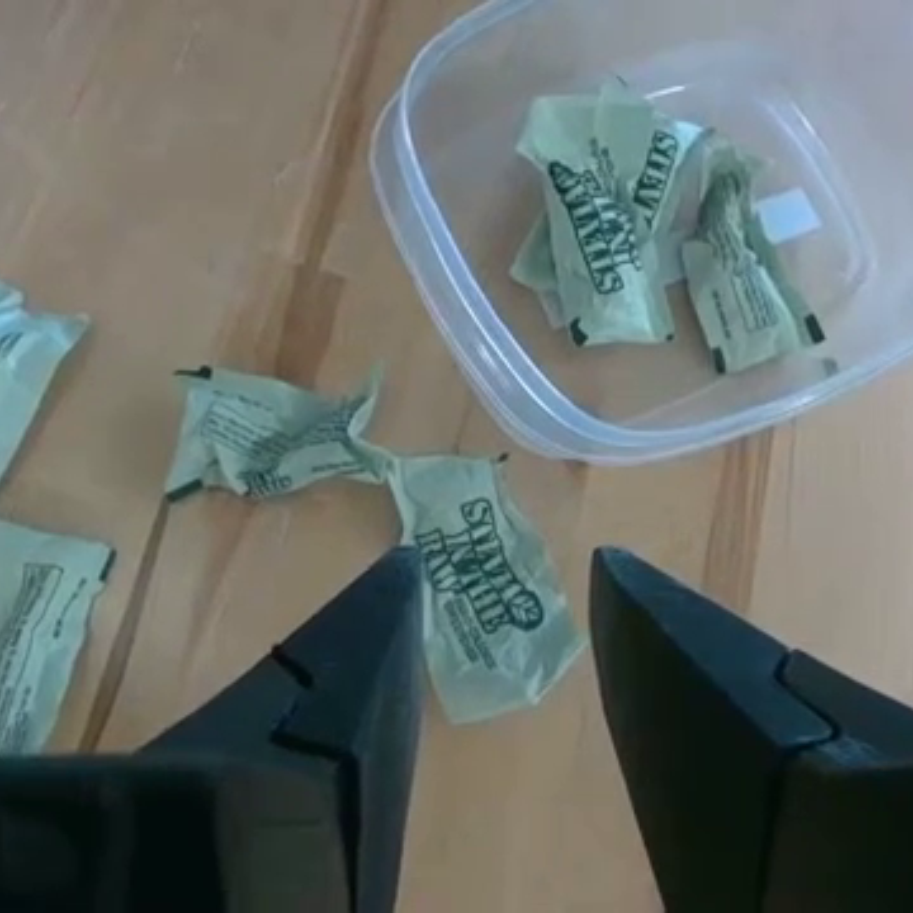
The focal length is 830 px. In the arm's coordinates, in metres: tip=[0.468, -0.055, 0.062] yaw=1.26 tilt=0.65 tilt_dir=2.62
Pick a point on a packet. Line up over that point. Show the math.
Packet: at (490, 597)
Where the gripper would land: (449, 627)
Error right in the picture ≈ 0.008 m
Error up in the picture ≈ 0.007 m
Picture right, in the arm's axes = (cos(yaw), sin(yaw)) = (cos(1.26), sin(1.26)) = (0.306, 0.952)
Picture up, in the arm's axes = (-sin(yaw), cos(yaw)) = (-0.952, 0.306)
Move = error right · picture right + error up · picture up = 0.008 · (0.306, 0.952) + 0.007 · (-0.952, 0.306) = (-0.004, 0.010) m
Goal = tip + move = (0.468, -0.055) + (-0.004, 0.010) = (0.464, -0.045) m
Distance to move = √((-0.004)² + 0.010²) = 0.011 m
Lined up before the move (within 0.02 m)? 0.011 < 0.02, so yes
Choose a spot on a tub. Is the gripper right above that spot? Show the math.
Tub: at (731, 216)
Where the gripper would land: (449, 627)
Error right in the picture ≈ 0.066 m
Error up in the picture ≈ 0.097 m
Picture right, in the arm's axes = (cos(yaw), sin(yaw)) = (cos(1.26), sin(1.26)) = (0.306, 0.952)
Picture up, in the arm's axes = (-sin(yaw), cos(yaw)) = (-0.952, 0.306)
Move = error right · picture right + error up · picture up = 0.066 · (0.306, 0.952) + 0.097 · (-0.952, 0.306) = (-0.072, 0.093) m
Goal = tip + move = (0.468, -0.055) + (-0.072, 0.093) = (0.396, 0.038) m
Distance to move = √((-0.072)² + 0.093²) = 0.118 m
Lined up (within 0.02 m)? 0.118 ≥ 0.02, so no
